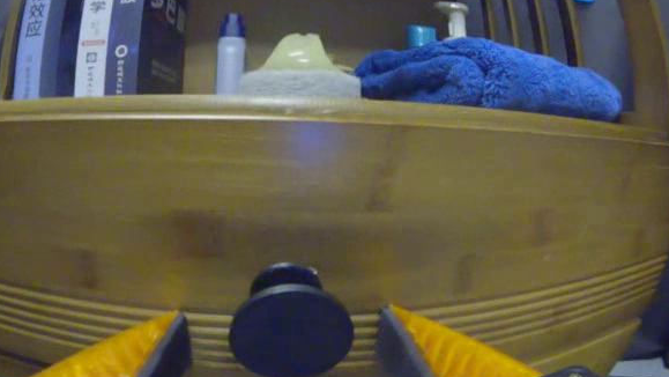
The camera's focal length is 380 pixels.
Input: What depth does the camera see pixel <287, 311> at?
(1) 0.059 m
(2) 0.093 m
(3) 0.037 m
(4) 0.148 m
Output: (2)
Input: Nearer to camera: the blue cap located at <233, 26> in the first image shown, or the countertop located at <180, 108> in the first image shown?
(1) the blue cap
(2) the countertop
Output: (2)
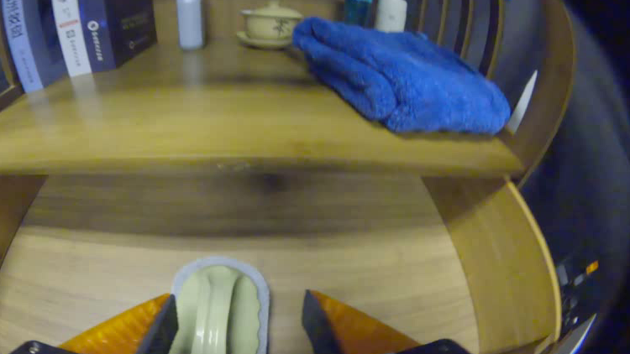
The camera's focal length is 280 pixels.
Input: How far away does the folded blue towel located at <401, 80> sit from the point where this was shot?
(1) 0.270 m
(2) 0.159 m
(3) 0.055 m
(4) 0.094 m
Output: (2)
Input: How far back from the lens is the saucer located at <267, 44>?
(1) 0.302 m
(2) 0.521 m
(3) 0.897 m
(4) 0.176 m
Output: (1)
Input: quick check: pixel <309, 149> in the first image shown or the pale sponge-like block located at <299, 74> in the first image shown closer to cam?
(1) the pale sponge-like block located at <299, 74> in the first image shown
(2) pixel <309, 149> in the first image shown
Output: (2)
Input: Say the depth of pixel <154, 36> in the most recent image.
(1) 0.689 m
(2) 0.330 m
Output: (2)
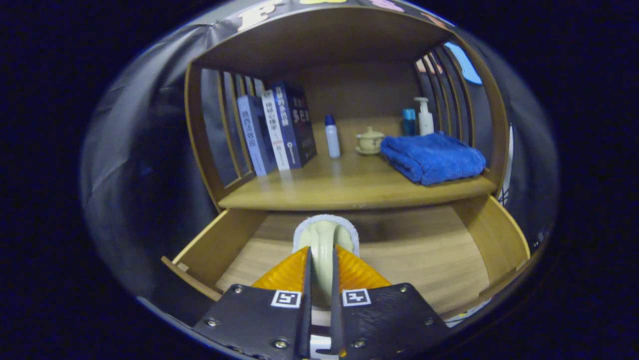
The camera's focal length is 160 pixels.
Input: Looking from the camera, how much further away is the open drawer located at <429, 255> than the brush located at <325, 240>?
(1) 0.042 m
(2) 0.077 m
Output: (2)
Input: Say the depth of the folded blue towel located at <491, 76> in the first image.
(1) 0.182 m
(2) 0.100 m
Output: (1)
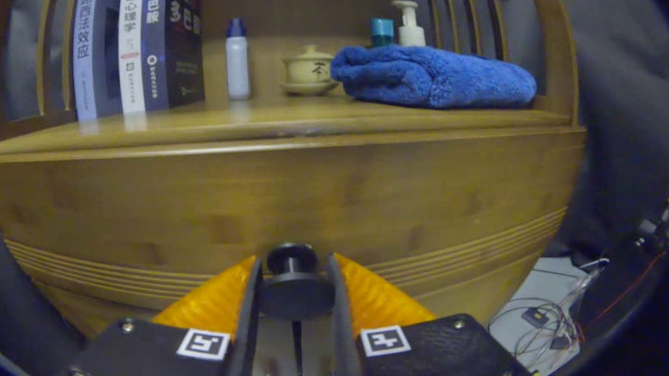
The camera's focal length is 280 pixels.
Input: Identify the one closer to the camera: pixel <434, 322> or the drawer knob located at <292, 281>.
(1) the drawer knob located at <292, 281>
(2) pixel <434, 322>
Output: (2)
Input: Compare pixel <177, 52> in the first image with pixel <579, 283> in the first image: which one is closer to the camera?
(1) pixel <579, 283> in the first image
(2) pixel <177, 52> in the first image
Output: (1)
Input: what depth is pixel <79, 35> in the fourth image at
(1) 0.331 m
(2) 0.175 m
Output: (2)
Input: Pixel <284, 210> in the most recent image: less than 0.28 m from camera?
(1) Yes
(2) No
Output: (1)
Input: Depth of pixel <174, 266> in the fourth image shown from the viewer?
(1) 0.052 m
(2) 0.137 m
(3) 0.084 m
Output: (2)
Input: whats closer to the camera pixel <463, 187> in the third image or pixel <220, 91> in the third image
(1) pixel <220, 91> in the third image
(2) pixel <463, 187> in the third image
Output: (2)
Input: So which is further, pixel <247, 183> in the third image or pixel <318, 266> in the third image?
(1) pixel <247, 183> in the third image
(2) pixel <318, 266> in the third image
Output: (1)
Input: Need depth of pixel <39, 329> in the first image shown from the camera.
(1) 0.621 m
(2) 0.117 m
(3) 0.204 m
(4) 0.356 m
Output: (2)
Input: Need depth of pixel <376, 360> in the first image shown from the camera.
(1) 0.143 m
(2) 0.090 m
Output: (1)
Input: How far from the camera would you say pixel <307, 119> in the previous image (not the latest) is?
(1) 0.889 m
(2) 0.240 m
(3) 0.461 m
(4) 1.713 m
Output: (3)
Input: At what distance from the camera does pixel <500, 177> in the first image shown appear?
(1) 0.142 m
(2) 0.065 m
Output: (1)
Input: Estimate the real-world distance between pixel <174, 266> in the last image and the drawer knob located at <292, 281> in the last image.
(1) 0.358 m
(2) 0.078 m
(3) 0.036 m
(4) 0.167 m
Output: (2)
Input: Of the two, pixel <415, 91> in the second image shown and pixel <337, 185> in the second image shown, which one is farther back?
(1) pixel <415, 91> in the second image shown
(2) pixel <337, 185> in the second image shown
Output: (2)
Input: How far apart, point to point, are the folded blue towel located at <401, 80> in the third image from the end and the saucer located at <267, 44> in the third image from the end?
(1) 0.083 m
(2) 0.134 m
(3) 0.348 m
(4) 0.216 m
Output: (4)
